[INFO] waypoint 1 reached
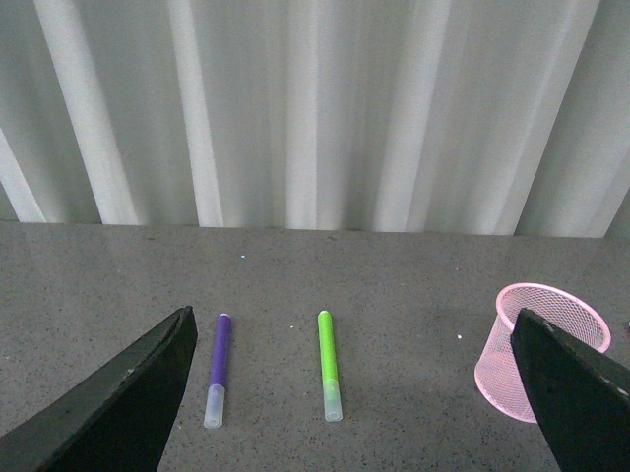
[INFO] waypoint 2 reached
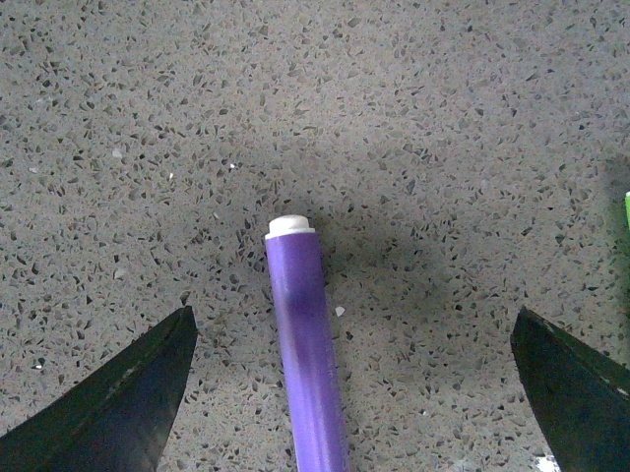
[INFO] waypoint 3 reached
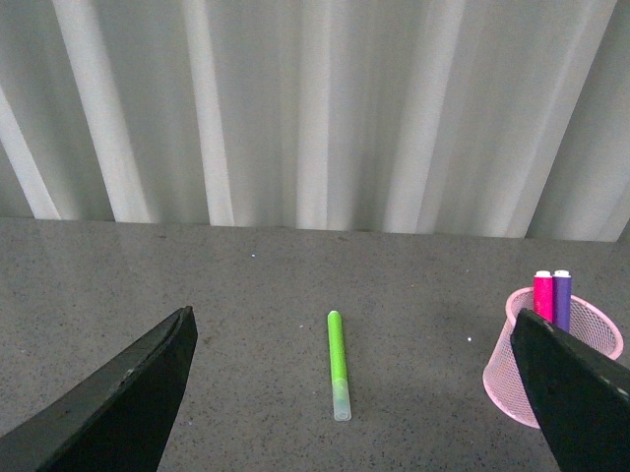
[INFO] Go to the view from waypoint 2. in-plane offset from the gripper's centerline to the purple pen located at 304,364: 0.01 m to the left, 0.02 m down.
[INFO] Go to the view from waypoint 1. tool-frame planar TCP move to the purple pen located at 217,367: 0.11 m to the left, 0.24 m down.
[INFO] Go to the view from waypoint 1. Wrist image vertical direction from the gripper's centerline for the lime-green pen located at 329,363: Down.
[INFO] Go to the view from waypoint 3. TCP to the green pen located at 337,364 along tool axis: 0.21 m.
